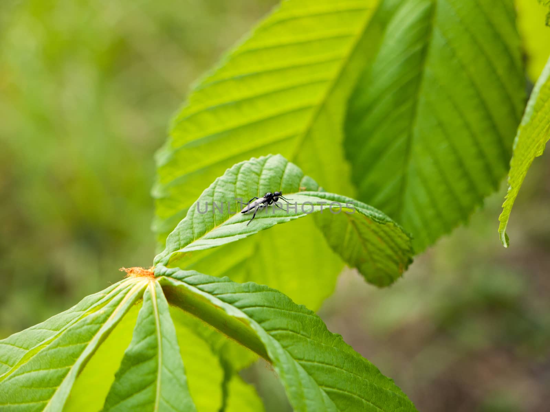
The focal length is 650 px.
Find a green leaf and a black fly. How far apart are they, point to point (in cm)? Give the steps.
Green leaf: pixel (273, 174), depth: about 13.0 cm
Black fly: pixel (262, 203), depth: about 13.3 cm
Difference across the image: about 0.6 cm
Depth difference = 13.3 - 13.0 = 0.3 cm
Distance = sqrt(difference across the image^2 + depth difference^2) = sqrt(0.6^2 + 0.3^2) = 0.7 cm
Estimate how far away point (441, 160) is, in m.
0.15
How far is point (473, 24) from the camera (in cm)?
15.0
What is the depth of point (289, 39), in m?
0.17
